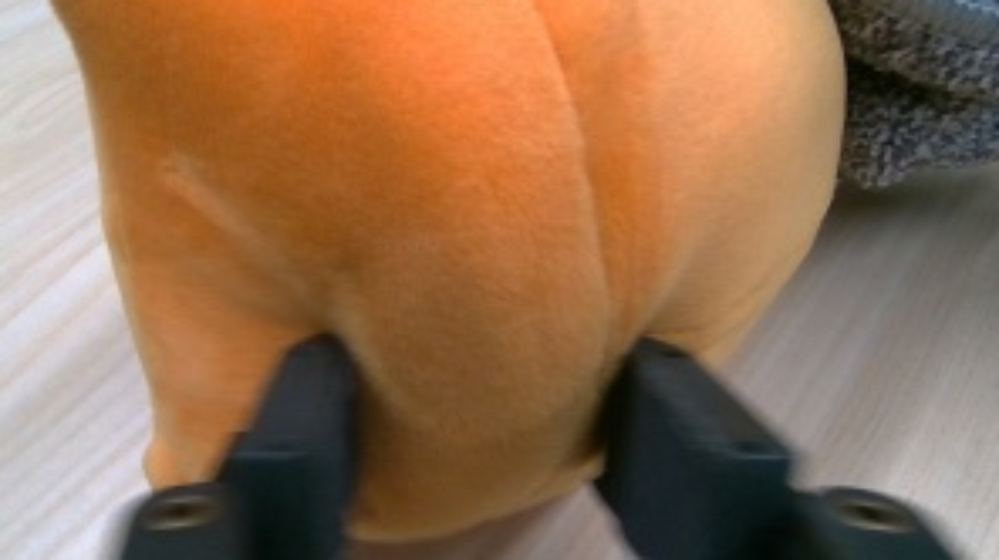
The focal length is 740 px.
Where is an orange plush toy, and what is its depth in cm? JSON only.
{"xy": [467, 160], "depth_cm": 7.5}
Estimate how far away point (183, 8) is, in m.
0.073
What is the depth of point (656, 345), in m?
0.095
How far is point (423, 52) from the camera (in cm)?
7.3
